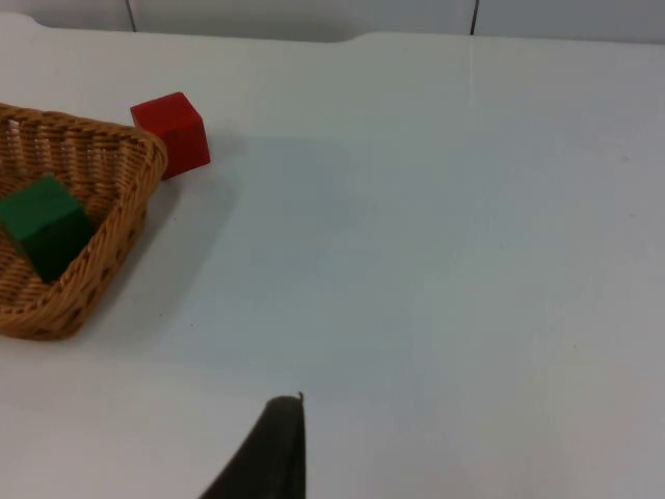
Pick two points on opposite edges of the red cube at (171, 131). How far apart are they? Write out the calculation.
Real span ≈ 6.7 cm
Opposite edges: (159, 97), (186, 170)
Apparent span = sqrt((186 - 159)^2 + (170 - 97)^2) = 78 px
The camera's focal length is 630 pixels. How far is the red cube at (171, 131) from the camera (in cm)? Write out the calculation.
Distance from the camera = focal length * real span / apparent span = 630 * 6.7 / 78 = 54.1 cm
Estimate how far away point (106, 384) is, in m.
0.439
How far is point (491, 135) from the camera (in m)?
0.608
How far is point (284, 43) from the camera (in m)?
0.717
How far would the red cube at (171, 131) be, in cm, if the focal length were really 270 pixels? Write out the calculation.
Distance from the camera = focal length * real span / apparent span = 270 * 6.7 / 78 = 23.2 cm
